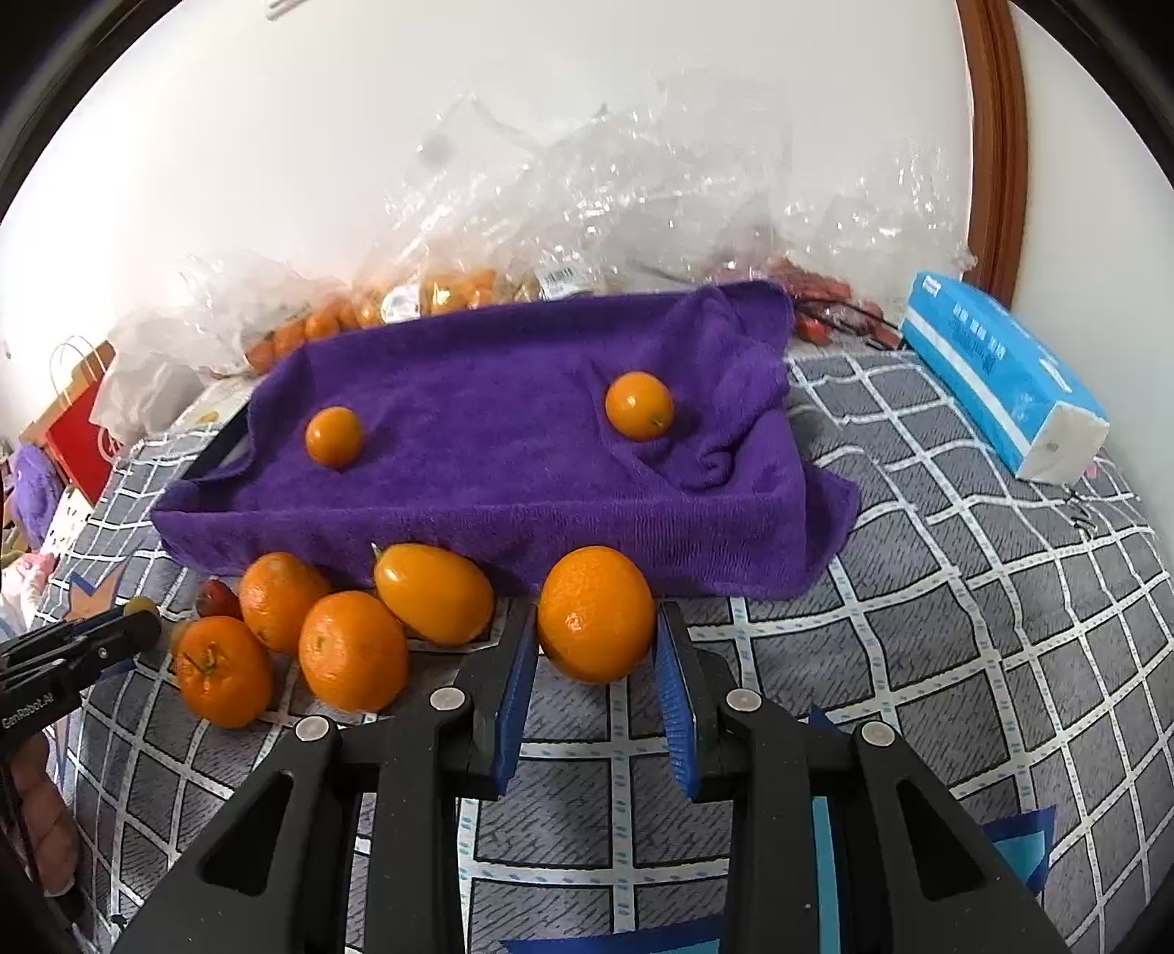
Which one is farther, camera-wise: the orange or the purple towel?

purple towel

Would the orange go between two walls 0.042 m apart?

yes

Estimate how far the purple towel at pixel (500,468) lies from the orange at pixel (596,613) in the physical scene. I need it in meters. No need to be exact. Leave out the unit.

0.12

